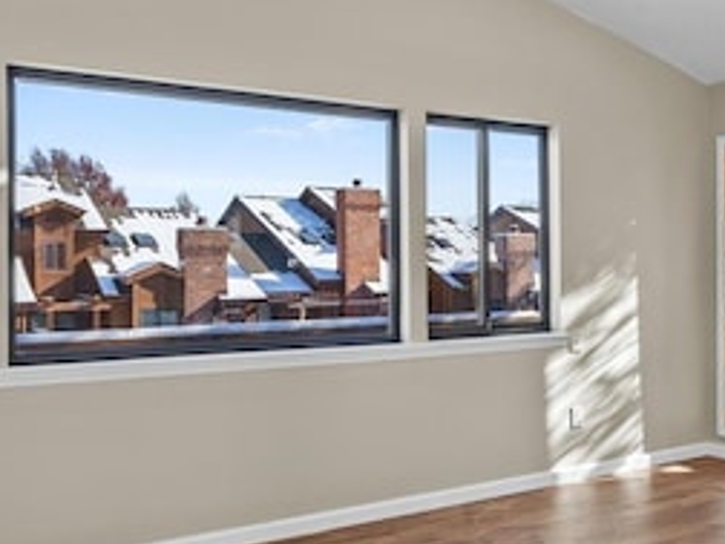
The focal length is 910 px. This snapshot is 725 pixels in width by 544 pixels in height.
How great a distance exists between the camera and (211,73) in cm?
443

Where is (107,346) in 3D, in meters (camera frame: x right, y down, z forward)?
(-1.12, 0.34, 4.32)

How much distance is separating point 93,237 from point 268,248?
827mm

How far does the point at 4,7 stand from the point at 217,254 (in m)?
1.37

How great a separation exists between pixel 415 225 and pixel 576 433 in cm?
167

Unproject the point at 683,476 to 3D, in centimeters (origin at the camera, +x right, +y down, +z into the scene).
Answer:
(199, 127, 539)

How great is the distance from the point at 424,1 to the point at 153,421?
101 inches

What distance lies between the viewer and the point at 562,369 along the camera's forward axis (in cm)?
537

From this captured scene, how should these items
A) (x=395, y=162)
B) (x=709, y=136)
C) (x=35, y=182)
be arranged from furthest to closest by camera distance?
(x=709, y=136), (x=395, y=162), (x=35, y=182)

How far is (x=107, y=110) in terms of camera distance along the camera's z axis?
4.34 m

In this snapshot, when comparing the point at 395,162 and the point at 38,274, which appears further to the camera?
the point at 395,162

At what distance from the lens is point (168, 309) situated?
4469mm

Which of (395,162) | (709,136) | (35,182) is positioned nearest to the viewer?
(35,182)

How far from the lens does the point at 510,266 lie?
5.35 meters

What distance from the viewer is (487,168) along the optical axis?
5242 mm

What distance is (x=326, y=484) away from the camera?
4.65 metres

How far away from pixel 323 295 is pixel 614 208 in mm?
1992

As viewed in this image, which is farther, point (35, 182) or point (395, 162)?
point (395, 162)

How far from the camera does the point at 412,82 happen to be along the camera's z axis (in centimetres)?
491

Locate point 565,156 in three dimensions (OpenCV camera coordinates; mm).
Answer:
(1239, -695, 5389)

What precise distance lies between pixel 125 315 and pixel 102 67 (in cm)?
111

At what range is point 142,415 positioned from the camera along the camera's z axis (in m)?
4.25

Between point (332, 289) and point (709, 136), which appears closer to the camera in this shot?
point (332, 289)
